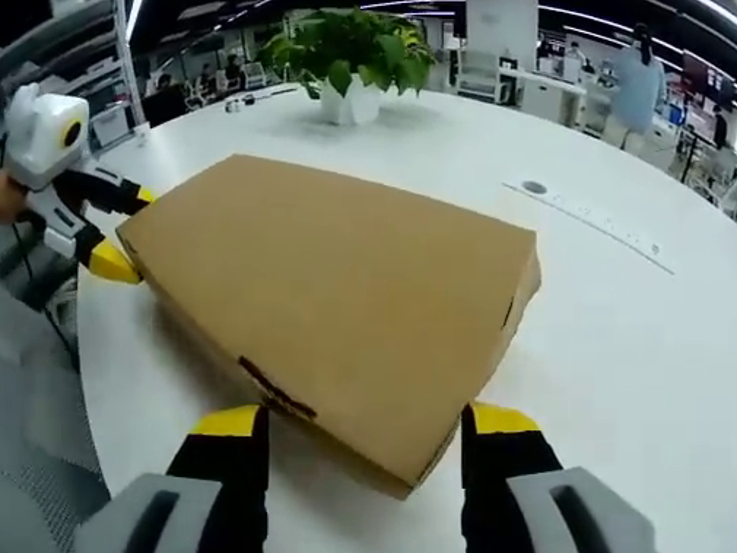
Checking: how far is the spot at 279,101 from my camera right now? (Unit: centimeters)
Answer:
102.0 centimeters
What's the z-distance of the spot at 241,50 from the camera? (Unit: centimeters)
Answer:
463.9 centimeters
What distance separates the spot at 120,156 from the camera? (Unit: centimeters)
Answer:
82.9 centimeters
